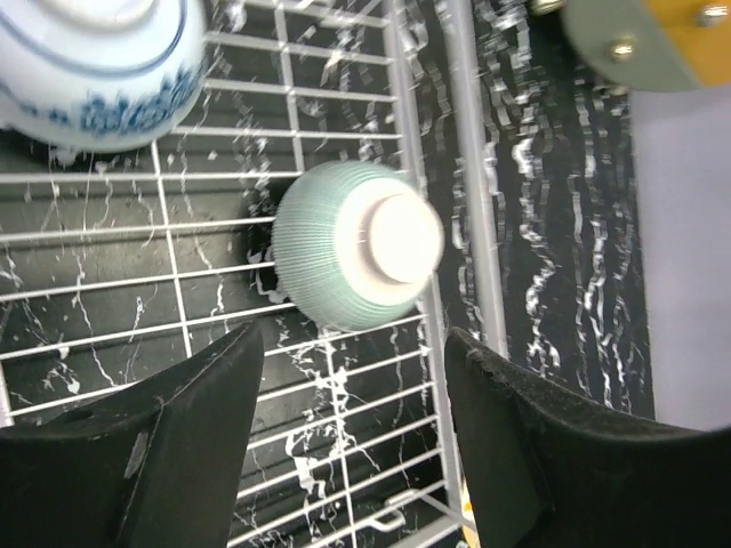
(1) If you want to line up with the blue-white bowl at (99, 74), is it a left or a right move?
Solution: left
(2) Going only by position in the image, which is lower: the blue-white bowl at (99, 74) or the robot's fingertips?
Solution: The robot's fingertips.
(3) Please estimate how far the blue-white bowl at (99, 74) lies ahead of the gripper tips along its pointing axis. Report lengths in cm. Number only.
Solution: 9.8
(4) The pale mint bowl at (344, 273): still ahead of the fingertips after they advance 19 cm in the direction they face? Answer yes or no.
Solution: No.
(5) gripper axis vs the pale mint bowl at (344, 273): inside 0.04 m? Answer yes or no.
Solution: No.
